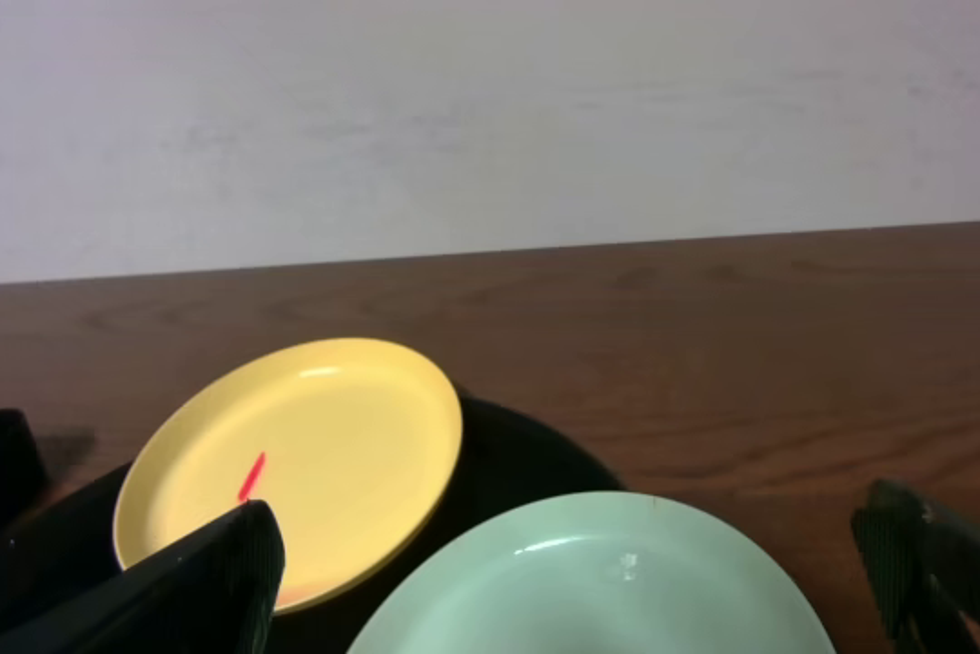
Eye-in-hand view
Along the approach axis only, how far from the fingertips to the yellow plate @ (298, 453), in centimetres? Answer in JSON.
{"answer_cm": 21.0}
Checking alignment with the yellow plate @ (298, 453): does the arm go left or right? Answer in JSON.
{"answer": "left"}
